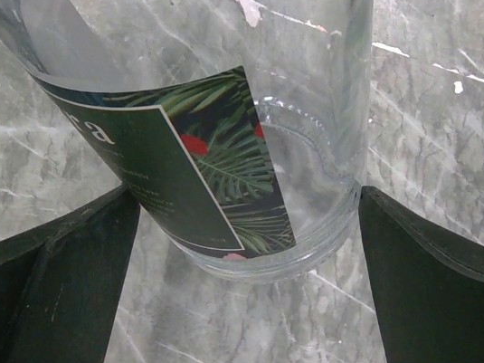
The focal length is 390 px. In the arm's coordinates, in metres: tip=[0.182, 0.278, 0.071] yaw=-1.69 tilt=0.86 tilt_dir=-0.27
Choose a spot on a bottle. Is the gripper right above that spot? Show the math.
Bottle: at (186, 34)
Spot straight below the gripper: (247, 195)
Gap right in the image ≈ -0.023 m
Gap up in the image ≈ 0.072 m
Image right, in the arm's axes = (cos(yaw), sin(yaw)) = (cos(-1.69), sin(-1.69)) = (-0.119, -0.993)
Image up, in the arm's axes = (-sin(yaw), cos(yaw)) = (0.993, -0.119)
Move = gap right × image right + gap up × image up = -0.023 × (-0.119, -0.993) + 0.072 × (0.993, -0.119) = (0.074, 0.014) m
Goal = tip + move = (0.182, 0.278) + (0.074, 0.014) = (0.256, 0.292) m
Length of the move = √(0.074² + 0.014²) = 0.075 m
Lined up (within 0.02 m)? 0.075 ≥ 0.02, so no
